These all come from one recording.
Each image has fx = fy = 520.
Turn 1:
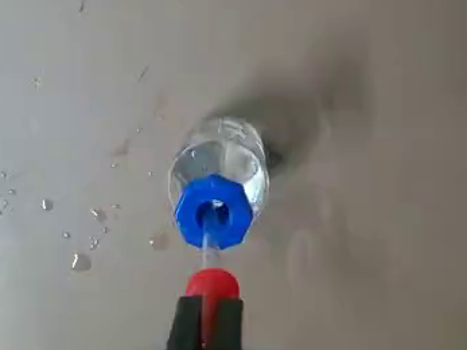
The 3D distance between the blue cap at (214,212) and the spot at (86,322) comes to 18.7 cm.
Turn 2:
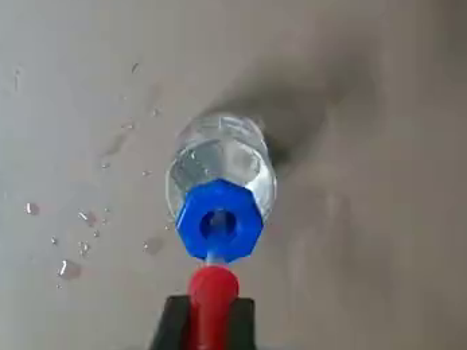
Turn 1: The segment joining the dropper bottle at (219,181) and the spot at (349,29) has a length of 14.4 cm.
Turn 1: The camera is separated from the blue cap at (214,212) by 24.5 cm.
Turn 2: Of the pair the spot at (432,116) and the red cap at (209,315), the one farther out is the spot at (432,116).
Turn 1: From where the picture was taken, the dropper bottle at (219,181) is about 24.0 cm away.
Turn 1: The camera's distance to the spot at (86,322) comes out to 38.0 cm.
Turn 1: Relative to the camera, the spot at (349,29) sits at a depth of 31.7 cm.
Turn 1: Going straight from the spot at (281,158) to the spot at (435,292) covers 15.0 cm.
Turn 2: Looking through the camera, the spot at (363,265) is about 34.7 cm away.
